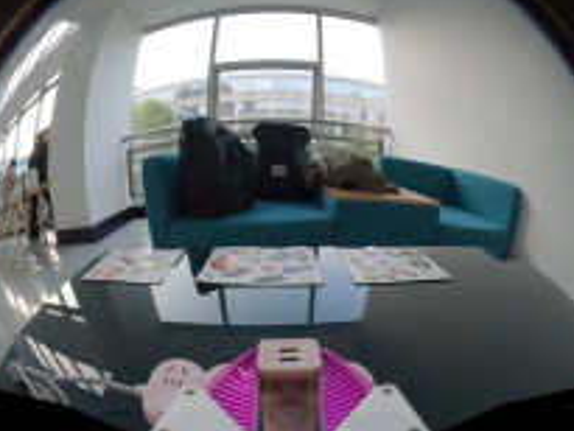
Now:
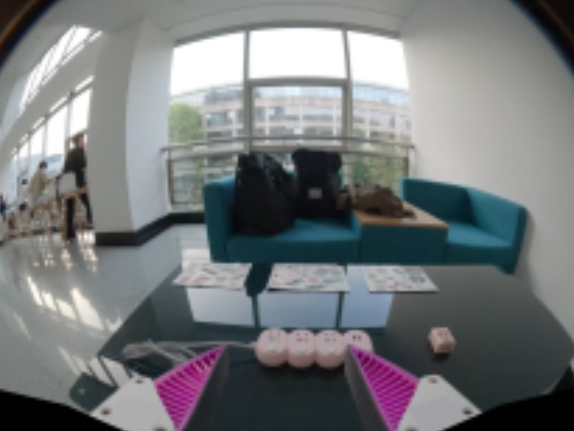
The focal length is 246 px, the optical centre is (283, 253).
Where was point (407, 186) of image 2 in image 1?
[385, 165]
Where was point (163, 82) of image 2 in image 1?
[128, 70]
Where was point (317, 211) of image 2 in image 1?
[282, 190]
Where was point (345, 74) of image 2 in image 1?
[317, 57]
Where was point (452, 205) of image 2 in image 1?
[435, 187]
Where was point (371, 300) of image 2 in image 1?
[354, 295]
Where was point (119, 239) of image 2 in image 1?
[77, 236]
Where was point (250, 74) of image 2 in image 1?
[217, 58]
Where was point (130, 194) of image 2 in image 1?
[87, 187]
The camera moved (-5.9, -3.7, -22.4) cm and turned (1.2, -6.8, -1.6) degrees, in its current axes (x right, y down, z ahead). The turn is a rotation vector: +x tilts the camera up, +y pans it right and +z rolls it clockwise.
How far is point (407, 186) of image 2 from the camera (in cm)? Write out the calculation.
In image 1: (385, 165)
Lens distortion: too large to triangulate
Estimated depth ≈ 155.4 cm
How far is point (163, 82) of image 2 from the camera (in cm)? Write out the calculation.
In image 1: (128, 70)
Lens distortion: too large to triangulate
Estimated depth ≈ 246.8 cm
